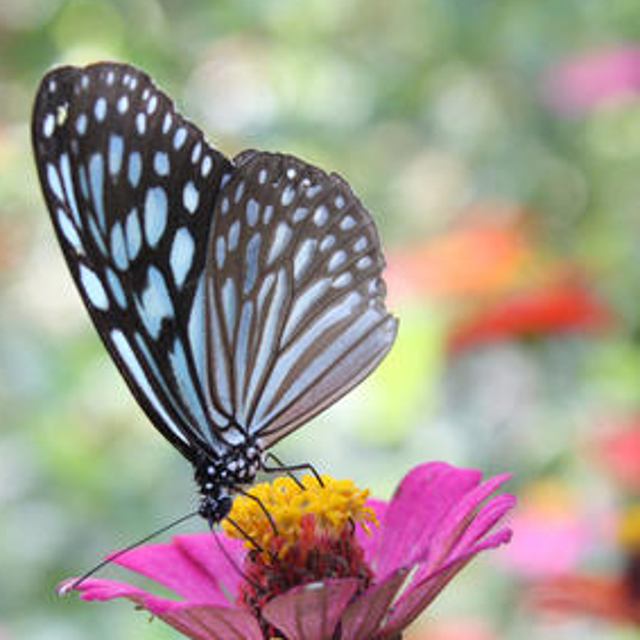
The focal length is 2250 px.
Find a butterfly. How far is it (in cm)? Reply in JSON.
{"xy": [209, 270], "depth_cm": 28.4}
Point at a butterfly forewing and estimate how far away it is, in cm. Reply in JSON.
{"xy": [136, 231], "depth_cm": 27.8}
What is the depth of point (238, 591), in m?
0.238
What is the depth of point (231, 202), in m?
0.280
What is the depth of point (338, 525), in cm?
23.5
